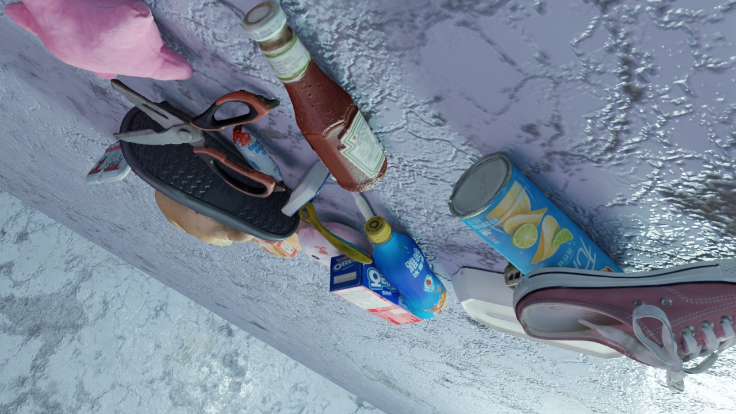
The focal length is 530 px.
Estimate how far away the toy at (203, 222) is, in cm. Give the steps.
Edge pixels: (154, 194), (249, 240)
True span across the line of sight ≈ 17.4 cm
Span in the image = √((249 - 154)² + (240 - 194)²) = 106 px
Distance from the camera = focal length · true span / span in the image = 530 · 17.4 / 106 = 87.0 cm
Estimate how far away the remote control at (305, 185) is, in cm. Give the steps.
Edge pixels: (323, 162), (286, 215)
True span across the line of sight ≈ 8.2 cm
Span in the image = √((323 - 286)² + (215 - 162)²) = 65 px
Distance from the camera = focal length · true span / span in the image = 530 · 8.2 / 65 = 66.9 cm
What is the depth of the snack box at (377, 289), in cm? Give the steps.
Edge pixels: (329, 273), (421, 320)
True span across the line of sight ≈ 15.8 cm
Span in the image = √((421 - 329)² + (320 - 273)²) = 103 px
Distance from the camera = focal length · true span / span in the image = 530 · 15.8 / 103 = 81.3 cm
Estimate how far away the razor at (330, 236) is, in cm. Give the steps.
Edge pixels: (303, 206), (366, 264)
True span across the line of sight ≈ 11.9 cm
Span in the image = √((366 - 303)² + (264 - 206)²) = 86 px
Distance from the camera = focal length · true span / span in the image = 530 · 11.9 / 86 = 73.3 cm
